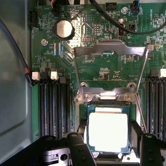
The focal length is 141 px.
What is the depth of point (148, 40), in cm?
16.1
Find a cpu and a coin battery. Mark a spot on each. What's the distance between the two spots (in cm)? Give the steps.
Cpu: at (107, 132), depth ≈ 15.3 cm
Coin battery: at (64, 29), depth ≈ 16.0 cm
Offset across the image ≈ 12.5 cm
Depth offset = 16.0 - 15.3 = 0.7 cm
Distance = sqrt(offset across the image^2 + depth offset^2) = sqrt(12.5^2 + 0.7^2) = 12.5 cm
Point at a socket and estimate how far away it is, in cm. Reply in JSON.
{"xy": [106, 97], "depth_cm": 15.7}
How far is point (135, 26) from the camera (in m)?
0.155
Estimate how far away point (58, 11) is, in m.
0.161
